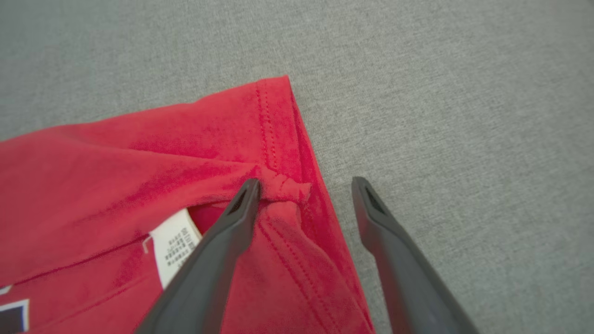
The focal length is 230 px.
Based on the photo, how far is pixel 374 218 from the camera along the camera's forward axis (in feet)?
0.262

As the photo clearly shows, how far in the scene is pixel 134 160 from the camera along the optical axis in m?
0.110

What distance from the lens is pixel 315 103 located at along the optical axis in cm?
13.0

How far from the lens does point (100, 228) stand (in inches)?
4.18

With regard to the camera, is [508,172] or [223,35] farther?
[223,35]

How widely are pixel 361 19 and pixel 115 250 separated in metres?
0.193

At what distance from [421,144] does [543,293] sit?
8.9 centimetres

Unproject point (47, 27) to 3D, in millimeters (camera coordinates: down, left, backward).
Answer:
(-110, 198, -169)

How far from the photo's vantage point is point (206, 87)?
137 mm

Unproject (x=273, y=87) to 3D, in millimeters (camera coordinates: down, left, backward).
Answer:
(-41, 12, -120)

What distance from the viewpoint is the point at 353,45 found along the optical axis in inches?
5.63

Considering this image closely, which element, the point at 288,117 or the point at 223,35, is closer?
the point at 288,117

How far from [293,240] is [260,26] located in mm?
137

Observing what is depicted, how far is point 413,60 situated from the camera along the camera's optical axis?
0.138m

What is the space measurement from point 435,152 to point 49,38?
279 millimetres

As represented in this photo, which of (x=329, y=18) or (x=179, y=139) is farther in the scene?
(x=329, y=18)

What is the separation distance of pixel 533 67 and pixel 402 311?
0.173 metres

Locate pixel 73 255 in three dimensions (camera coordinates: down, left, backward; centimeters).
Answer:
(4.3, 10.7, -10.5)

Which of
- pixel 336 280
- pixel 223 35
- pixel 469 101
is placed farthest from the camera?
pixel 223 35

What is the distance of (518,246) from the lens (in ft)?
0.347

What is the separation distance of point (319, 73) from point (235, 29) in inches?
2.62

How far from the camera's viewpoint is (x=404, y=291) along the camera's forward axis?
6.1 cm

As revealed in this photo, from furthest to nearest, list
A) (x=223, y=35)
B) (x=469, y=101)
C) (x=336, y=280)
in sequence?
(x=223, y=35) > (x=469, y=101) > (x=336, y=280)
